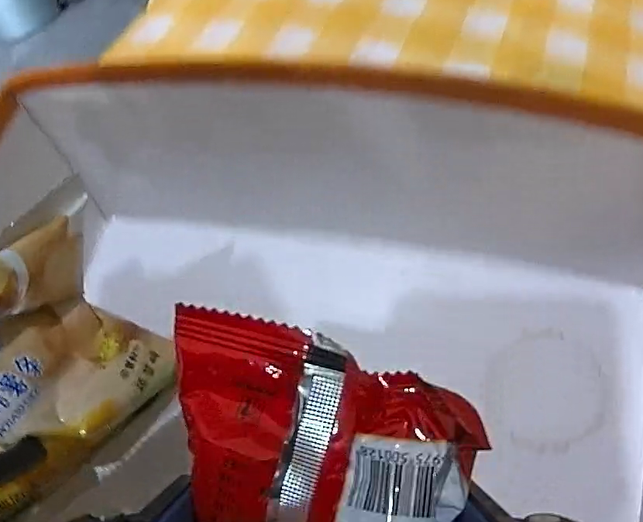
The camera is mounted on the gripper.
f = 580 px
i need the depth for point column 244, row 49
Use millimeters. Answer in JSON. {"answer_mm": 369}
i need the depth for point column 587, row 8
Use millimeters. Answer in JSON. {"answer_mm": 364}
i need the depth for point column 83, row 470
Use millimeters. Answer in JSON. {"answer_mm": 167}
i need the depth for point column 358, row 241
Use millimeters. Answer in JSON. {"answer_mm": 282}
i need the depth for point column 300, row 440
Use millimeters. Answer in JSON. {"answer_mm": 116}
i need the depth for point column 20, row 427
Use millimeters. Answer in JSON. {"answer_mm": 148}
